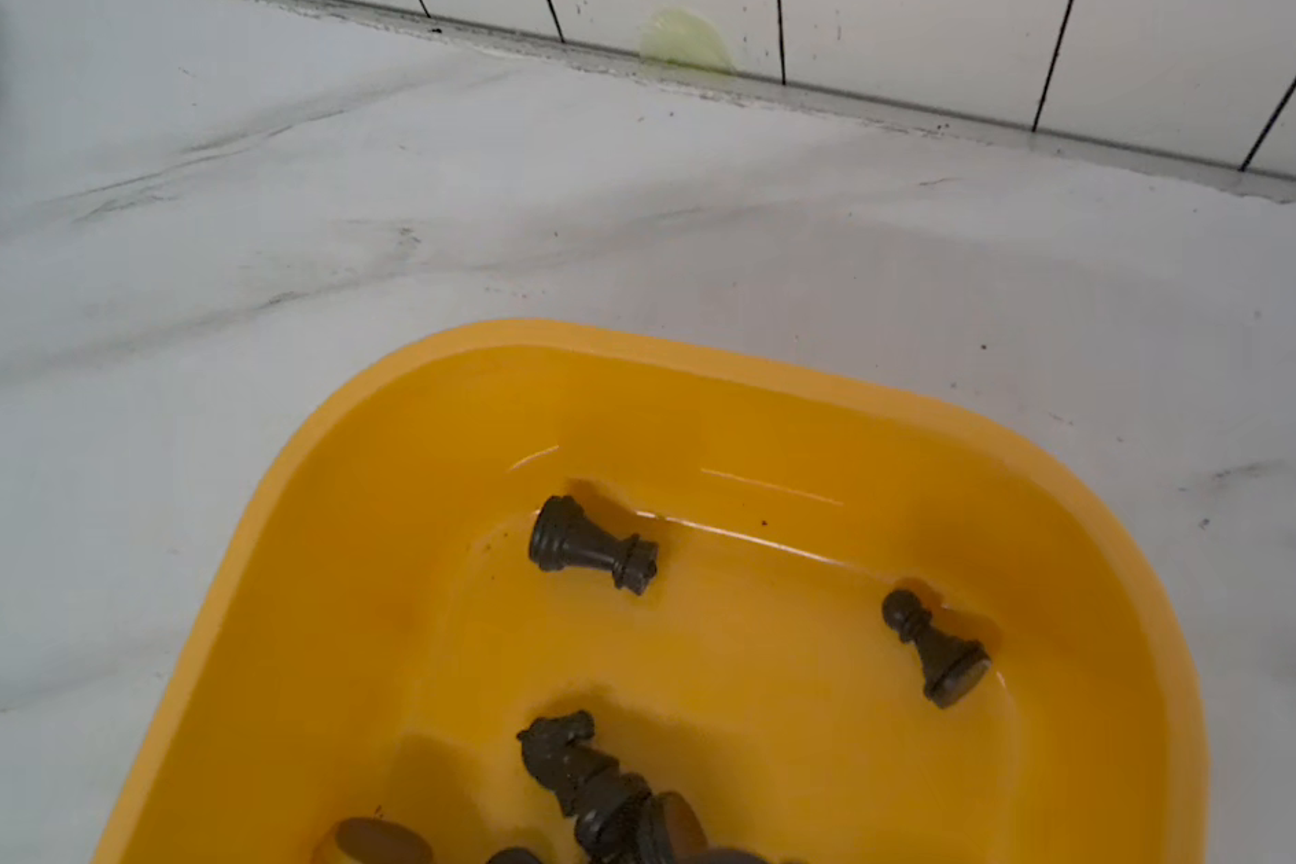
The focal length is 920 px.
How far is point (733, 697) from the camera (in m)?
0.208
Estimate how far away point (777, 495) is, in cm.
20.1
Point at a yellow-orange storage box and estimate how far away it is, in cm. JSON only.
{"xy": [225, 721], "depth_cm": 16.6}
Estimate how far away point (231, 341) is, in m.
0.266
